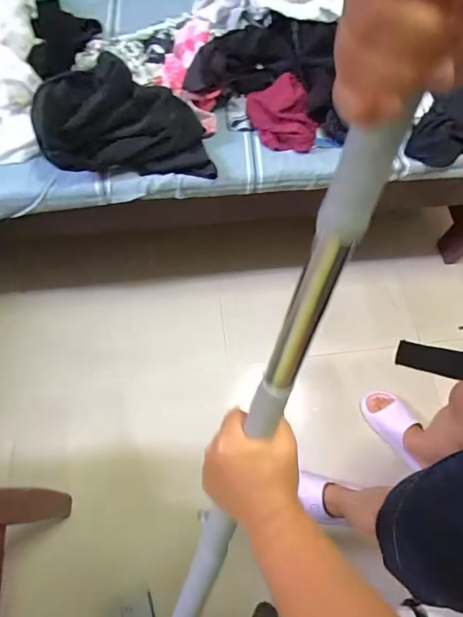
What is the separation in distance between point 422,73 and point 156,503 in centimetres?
117.1

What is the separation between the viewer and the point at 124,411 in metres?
1.17

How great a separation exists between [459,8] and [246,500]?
0.33m

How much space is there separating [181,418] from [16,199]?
73.6cm

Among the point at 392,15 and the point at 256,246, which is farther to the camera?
the point at 256,246

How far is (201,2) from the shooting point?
94.2 centimetres

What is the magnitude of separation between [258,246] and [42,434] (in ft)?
2.58

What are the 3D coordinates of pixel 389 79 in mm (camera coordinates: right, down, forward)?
(70, -101, 178)

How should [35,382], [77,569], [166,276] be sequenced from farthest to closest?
[166,276]
[35,382]
[77,569]

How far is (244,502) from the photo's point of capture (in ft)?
1.07

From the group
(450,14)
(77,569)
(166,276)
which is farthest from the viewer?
(166,276)

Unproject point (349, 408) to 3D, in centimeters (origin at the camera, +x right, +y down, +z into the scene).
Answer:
(33.3, 28.2, 113.1)

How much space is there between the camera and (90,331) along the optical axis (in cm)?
121.6

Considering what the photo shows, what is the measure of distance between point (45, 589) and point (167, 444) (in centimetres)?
43.3

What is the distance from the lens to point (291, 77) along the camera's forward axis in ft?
2.81

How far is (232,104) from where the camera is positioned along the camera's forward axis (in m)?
0.90

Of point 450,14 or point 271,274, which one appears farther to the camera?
point 271,274

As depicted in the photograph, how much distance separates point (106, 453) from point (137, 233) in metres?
0.62

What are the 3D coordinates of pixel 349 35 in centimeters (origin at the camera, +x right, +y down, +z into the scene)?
(5.2, -12.1, 17.8)

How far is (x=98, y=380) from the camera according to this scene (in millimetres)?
1178

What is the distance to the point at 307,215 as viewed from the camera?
3.342ft

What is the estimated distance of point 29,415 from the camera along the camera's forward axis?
42.45 inches

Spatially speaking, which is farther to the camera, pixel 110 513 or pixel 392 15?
pixel 110 513
